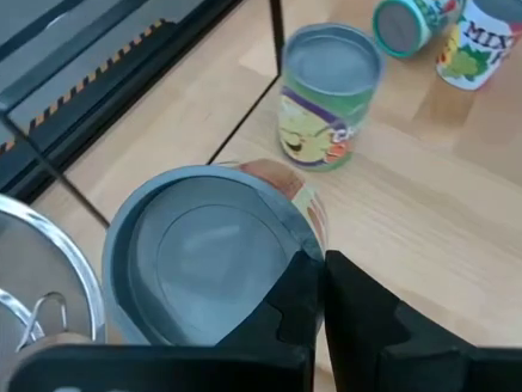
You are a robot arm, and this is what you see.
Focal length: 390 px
Operator: Estimate how far from the lens point (394, 154) is. I need it in cm. Round it. Number only.
Robot: 31
Operator: How far do you reckon point (117, 59) is from point (185, 323), in cm? Round it. Number only.
Robot: 34
Operator: At what distance from the camera does point (207, 335) appear, in cm? Round it. Number only.
Robot: 12
Operator: How much more distant than point (185, 323) is point (117, 59), in cm? Round it. Number only.
Robot: 26
Operator: If I'm looking through this camera, how far away is point (466, 22), in cm? Round it. Number only.
Robot: 36
Operator: What's the range from the camera to point (327, 115), in cm? Round it. Number only.
Robot: 24
Operator: Point (268, 220): less than 15 centimetres from camera? (Y/N)
Robot: Y.
Operator: How far is point (207, 335) away from point (327, 115), in cm? Round it. Number only.
Robot: 16
